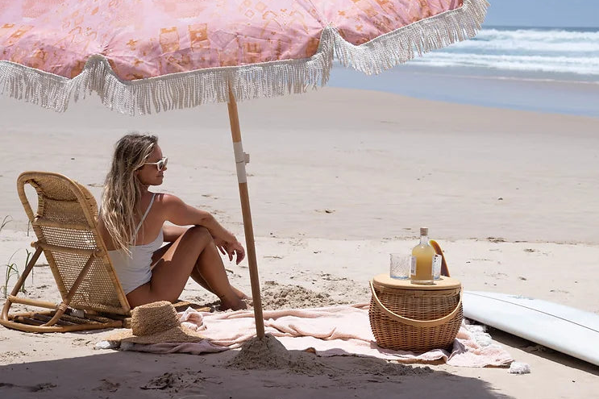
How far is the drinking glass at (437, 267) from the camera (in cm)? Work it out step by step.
Endpoints: (437, 254), (436, 280)
Real size: about 13.8 cm
Size in the image = sqrt((437 - 436)^2 + (280 - 254)^2) = 26 px
Focal length: about 930 px
Depth = focal length * real size / size in the image = 930 * 13.8 / 26 = 493.6 cm
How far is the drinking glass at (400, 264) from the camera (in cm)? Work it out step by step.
Endpoints: (400, 253), (400, 279)
Real size: about 14.4 cm
Size in the image = 279 - 253 = 26 px
Depth = focal length * real size / size in the image = 930 * 14.4 / 26 = 515.1 cm
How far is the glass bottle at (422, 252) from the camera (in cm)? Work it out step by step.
Endpoints: (424, 227), (422, 284)
Real size: about 30.3 cm
Size in the image = sqrt((424 - 422)^2 + (284 - 227)^2) = 57 px
Depth = focal length * real size / size in the image = 930 * 30.3 / 57 = 494.4 cm
